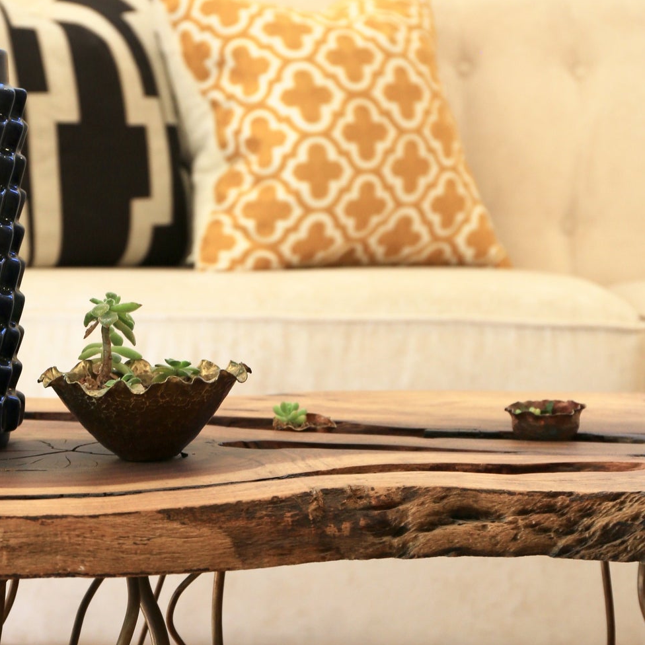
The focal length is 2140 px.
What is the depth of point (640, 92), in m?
3.079
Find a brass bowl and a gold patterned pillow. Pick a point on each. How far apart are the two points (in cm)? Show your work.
Brass bowl: pixel (147, 411), depth ≈ 144.0 cm
Gold patterned pillow: pixel (326, 131), depth ≈ 270.3 cm
Gap in the image plane ≈ 41.6 cm
Depth gap = 270.3 − 144.0 = 126.3 cm
Total distance = √(gap in the image plane² + depth gap²) = √(41.6² + 126.3²) = 133.0 cm
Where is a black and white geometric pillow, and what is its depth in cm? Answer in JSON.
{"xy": [75, 107], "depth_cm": 273.0}
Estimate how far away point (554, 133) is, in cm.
310.4
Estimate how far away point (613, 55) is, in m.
3.096
